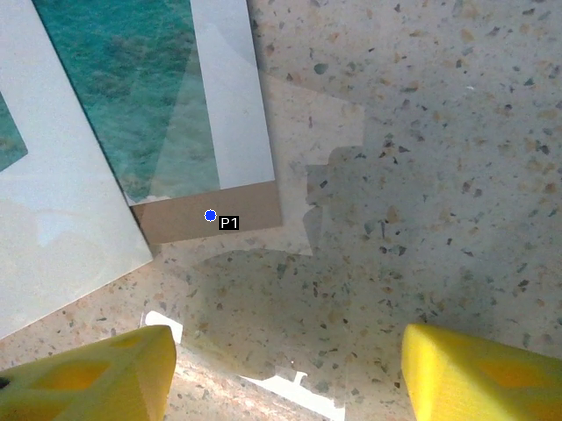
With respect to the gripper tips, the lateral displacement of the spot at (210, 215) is 0.02 m to the left.
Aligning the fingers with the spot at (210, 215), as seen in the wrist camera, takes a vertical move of 0.03 m up.
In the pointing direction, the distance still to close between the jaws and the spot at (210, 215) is 0.02 m.
